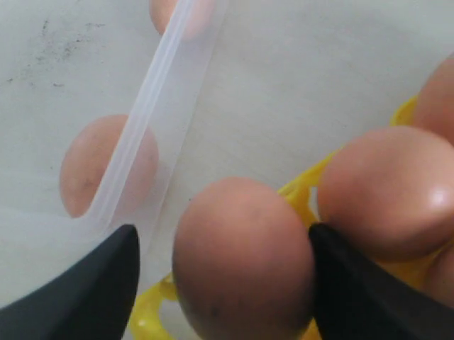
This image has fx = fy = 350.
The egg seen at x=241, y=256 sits 3 centimetres from the gripper's fingertips.
